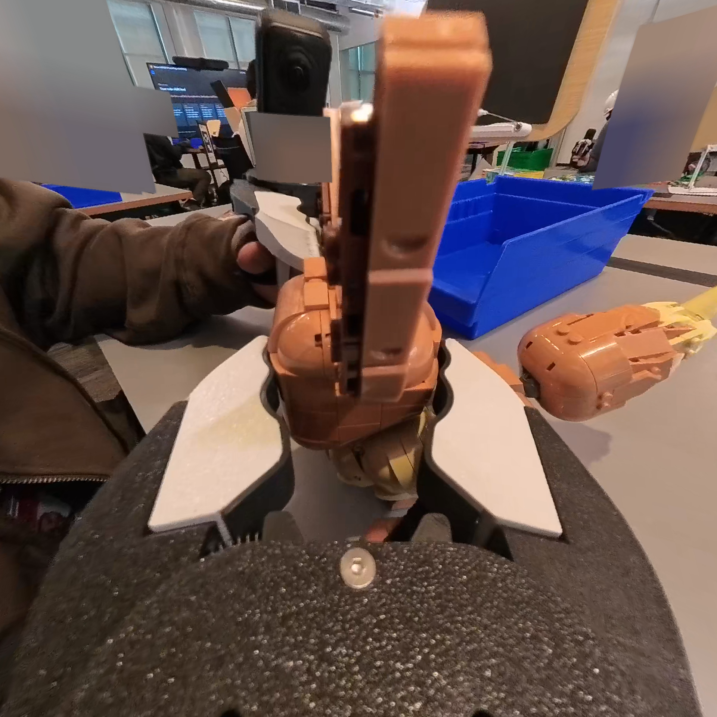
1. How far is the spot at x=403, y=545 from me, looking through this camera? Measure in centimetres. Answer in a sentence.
The spot at x=403, y=545 appears at a camera distance of 5.3 centimetres.
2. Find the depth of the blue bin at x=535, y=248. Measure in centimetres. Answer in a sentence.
Looking through the camera, the blue bin at x=535, y=248 is about 26.9 centimetres away.
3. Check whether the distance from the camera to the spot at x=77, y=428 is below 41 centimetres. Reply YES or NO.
YES.
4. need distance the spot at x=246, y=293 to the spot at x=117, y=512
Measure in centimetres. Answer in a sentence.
The spot at x=246, y=293 and the spot at x=117, y=512 sit about 24.9 centimetres from each other.
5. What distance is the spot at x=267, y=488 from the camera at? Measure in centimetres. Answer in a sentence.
The spot at x=267, y=488 is at a depth of 6.8 centimetres.
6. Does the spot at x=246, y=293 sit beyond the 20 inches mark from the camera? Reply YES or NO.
NO.
